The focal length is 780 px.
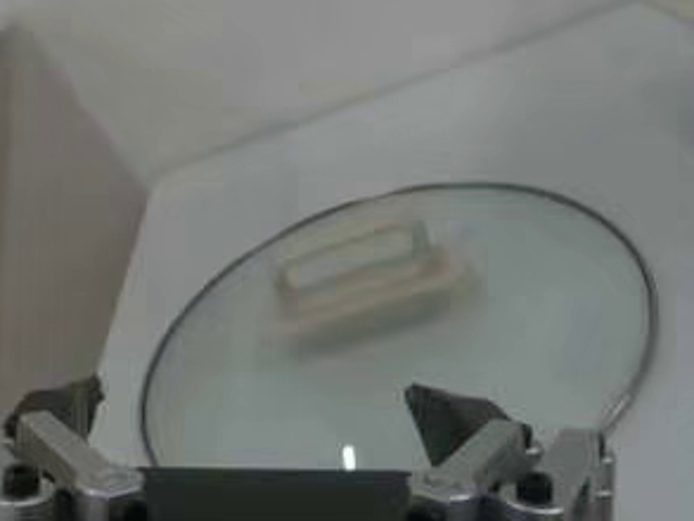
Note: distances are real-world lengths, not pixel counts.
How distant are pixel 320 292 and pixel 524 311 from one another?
0.105 metres

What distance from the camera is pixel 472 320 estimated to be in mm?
428

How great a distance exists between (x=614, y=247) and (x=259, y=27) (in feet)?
1.239

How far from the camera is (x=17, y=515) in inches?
5.47

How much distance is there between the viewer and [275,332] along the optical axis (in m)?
0.467

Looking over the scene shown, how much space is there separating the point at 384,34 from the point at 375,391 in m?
0.389

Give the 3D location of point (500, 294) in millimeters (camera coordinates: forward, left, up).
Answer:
(439, -80, -18)

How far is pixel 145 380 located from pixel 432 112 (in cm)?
32.4

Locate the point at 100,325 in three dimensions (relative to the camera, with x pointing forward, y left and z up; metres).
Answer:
(0.822, 0.267, -0.071)

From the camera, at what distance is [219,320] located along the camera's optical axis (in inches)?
19.43

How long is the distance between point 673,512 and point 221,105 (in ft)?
1.696

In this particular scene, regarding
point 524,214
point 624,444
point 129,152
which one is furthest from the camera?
point 129,152

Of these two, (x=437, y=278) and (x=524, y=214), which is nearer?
(x=437, y=278)

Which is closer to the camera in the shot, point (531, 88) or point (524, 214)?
point (524, 214)

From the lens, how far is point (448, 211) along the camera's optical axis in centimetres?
51.8

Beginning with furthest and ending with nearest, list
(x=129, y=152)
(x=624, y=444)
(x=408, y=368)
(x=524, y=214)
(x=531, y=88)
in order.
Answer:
(x=129, y=152) > (x=531, y=88) > (x=524, y=214) > (x=408, y=368) > (x=624, y=444)

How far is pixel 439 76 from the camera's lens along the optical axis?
0.699m

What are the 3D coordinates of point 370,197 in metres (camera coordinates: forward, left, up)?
(0.562, -0.015, 0.045)

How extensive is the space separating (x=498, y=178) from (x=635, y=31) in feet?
0.680

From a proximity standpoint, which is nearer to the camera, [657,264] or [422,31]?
[657,264]

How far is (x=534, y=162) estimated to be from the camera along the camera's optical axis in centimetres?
53.8

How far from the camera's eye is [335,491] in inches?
6.51

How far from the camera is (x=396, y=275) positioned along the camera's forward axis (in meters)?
0.419
